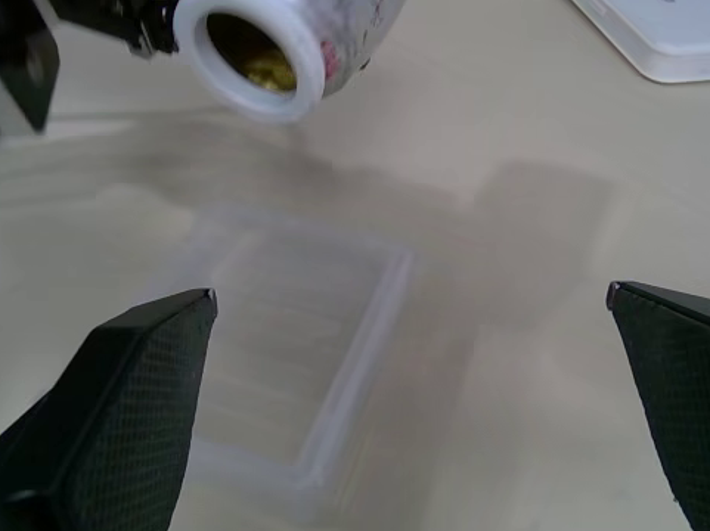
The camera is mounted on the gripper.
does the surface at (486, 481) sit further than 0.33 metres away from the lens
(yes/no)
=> No
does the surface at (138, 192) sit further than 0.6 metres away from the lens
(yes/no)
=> No
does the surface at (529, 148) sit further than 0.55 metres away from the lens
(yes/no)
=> No
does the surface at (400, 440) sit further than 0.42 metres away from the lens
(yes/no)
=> No
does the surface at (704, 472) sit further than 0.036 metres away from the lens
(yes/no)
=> Yes
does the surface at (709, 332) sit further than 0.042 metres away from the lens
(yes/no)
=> Yes
